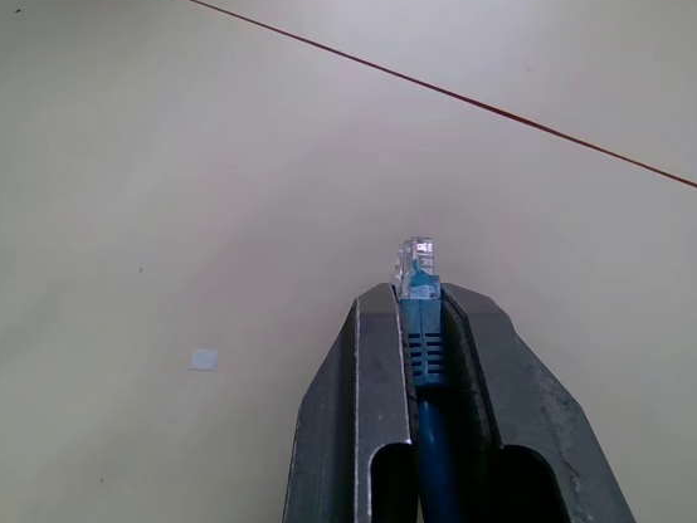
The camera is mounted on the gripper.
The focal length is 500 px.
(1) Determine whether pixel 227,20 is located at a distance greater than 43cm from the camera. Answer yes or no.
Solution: no
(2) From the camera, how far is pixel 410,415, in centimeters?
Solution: 6.2cm
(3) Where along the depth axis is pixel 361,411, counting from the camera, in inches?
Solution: 2.5in
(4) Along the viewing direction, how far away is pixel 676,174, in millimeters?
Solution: 131mm
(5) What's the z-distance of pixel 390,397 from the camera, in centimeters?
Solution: 6.4cm
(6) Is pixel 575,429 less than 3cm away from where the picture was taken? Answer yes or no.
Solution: no
